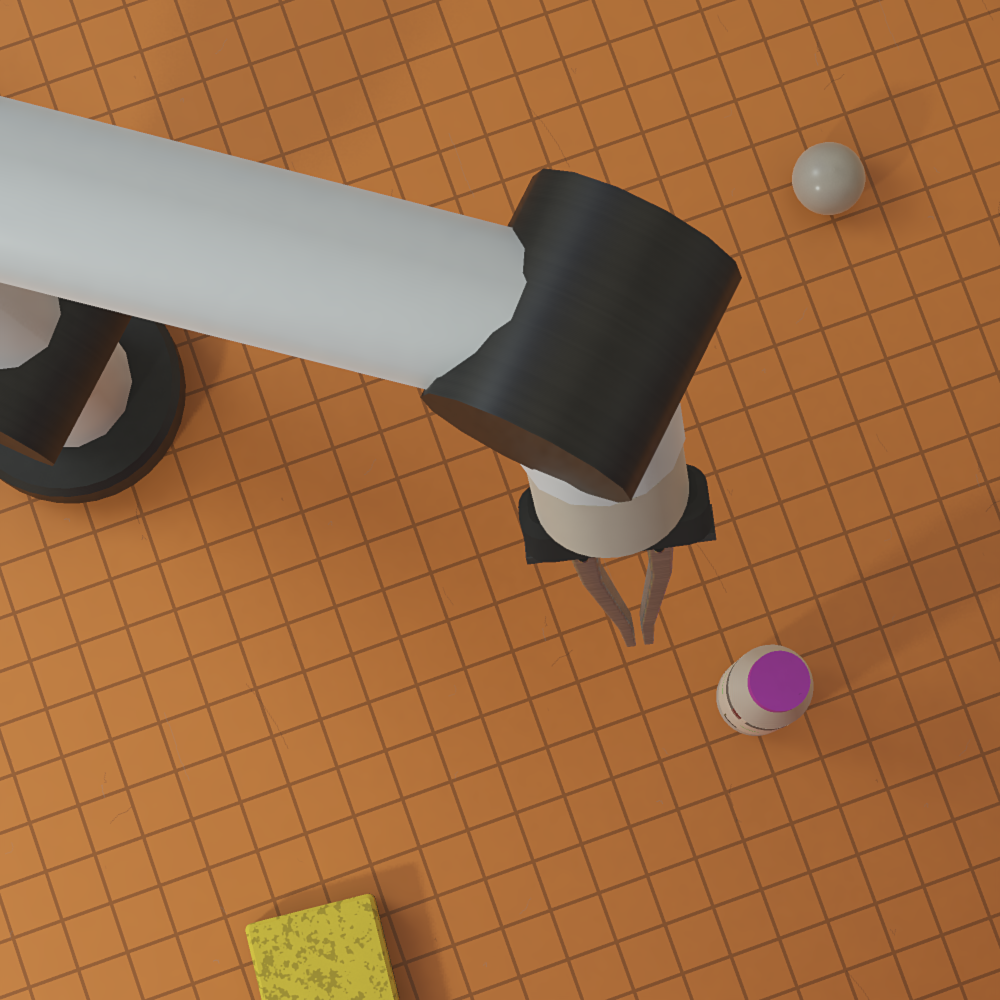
<question>What distance is the bottle at pixel (765,690) from the camera at? Measure in meters. Leave out the unit.</question>
<answer>1.35</answer>
<question>how far is the bottle at pixel (765,690) from the ball at pixel (828,178) in real life
Measure in meters. Leave out the unit.</question>
<answer>0.30</answer>
<question>Is it pixel (390,363) or pixel (347,939) that's farther from the camera?</question>
<answer>pixel (347,939)</answer>
<question>If you measured from the camera, would the ball at pixel (828,178) or pixel (711,244) be closer?</question>
<answer>pixel (711,244)</answer>
<question>In three-dimensional space, how far apart are pixel (711,244) and pixel (97,104)? Measure in meters. Leave out the unit.</question>
<answer>0.56</answer>
